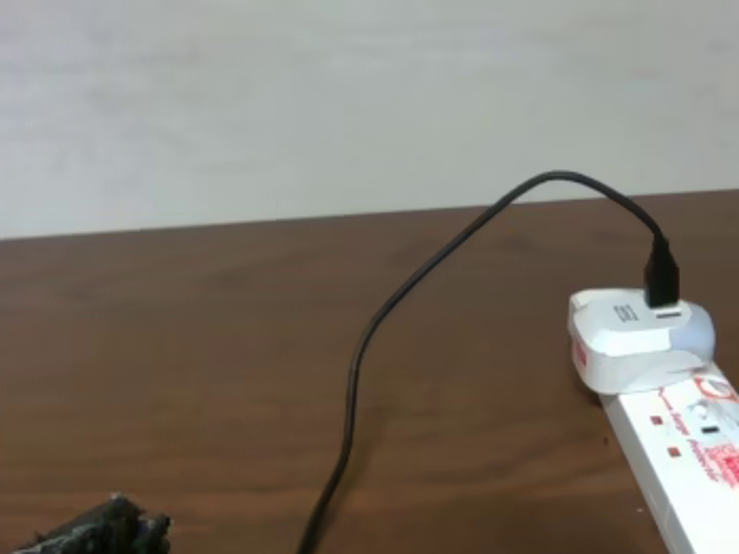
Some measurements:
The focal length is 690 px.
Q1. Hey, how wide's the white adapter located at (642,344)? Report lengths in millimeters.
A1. Approximately 70 mm.

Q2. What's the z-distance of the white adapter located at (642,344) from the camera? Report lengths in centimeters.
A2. Approximately 33.6 cm.

